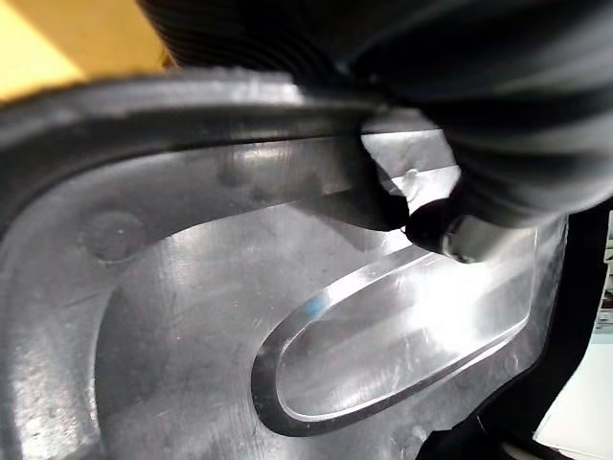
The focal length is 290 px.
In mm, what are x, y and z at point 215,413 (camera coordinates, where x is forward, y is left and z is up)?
(92, 33, -55)

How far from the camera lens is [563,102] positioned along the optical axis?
1.60 inches

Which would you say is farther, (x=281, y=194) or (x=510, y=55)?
(x=281, y=194)

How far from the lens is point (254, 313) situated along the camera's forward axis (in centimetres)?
9.3

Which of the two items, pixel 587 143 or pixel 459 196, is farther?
pixel 459 196

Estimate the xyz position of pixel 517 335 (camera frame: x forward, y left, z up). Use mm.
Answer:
(193, -132, -64)

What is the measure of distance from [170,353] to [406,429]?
0.138 m

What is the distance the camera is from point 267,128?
0.064 m

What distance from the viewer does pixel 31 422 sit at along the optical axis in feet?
0.195

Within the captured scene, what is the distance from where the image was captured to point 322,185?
8.2 centimetres

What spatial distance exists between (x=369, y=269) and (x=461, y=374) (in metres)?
0.109

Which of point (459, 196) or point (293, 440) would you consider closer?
point (459, 196)

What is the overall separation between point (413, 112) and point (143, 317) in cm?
8.4

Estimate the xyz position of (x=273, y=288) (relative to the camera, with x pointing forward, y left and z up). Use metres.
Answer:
(0.095, 0.014, -0.016)

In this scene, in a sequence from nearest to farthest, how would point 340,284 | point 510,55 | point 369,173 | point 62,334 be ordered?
point 510,55
point 62,334
point 369,173
point 340,284

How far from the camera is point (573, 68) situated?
0.122 feet

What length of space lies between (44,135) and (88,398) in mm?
59

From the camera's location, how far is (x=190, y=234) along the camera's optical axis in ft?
0.242

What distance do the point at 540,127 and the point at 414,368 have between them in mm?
134

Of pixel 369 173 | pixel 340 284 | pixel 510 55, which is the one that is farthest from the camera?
pixel 340 284

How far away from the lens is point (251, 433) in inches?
4.11

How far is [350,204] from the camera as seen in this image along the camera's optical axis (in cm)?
9.0

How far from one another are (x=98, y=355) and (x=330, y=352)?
3.21 inches
